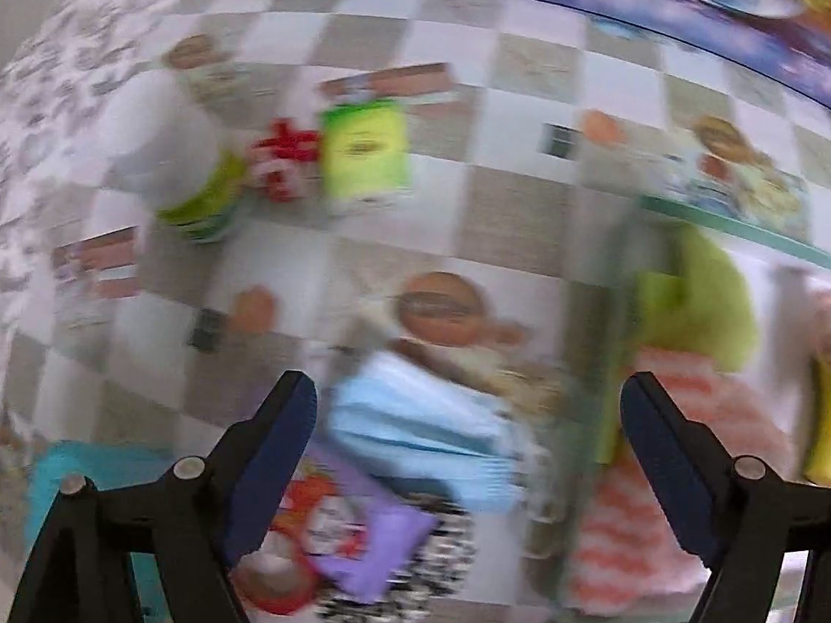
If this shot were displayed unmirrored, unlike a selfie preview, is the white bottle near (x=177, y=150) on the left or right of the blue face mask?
Left
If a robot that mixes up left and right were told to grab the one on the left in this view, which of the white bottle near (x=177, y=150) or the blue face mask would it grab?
The blue face mask
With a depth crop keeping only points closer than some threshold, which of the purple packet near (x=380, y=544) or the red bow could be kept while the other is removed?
The purple packet
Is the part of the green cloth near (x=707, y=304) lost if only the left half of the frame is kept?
Yes
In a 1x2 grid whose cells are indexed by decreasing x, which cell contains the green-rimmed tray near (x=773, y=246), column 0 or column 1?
Column 0
